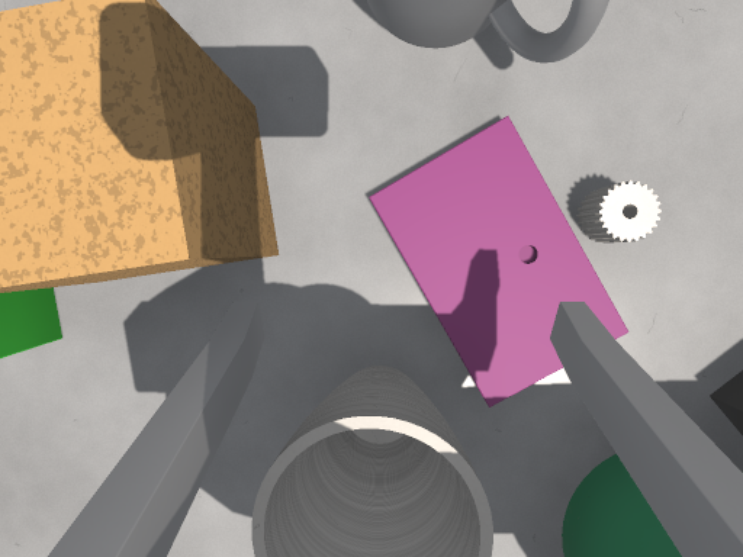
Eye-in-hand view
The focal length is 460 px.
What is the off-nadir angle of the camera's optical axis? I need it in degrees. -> Around 4°
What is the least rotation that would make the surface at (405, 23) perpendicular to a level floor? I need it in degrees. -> Around 5°
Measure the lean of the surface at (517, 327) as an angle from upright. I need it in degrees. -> Around 90°
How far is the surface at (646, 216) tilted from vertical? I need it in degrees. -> Around 90°
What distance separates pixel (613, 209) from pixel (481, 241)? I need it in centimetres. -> Around 5 cm
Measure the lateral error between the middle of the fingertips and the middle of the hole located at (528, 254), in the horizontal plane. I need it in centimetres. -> Around 6 cm
